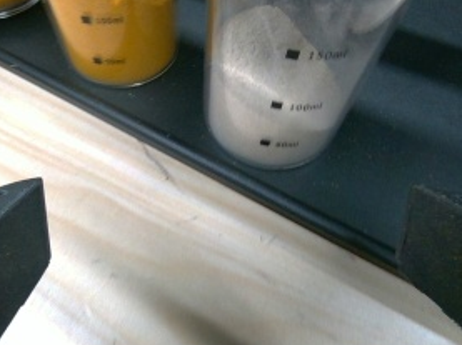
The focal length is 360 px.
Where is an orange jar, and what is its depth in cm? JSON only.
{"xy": [110, 20], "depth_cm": 14.4}
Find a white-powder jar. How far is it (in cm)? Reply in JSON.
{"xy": [301, 67], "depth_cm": 10.7}
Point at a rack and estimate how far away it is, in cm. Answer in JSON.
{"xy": [436, 159], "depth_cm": 15.1}
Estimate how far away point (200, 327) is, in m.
0.133
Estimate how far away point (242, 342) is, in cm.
13.1
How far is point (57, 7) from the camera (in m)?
0.145
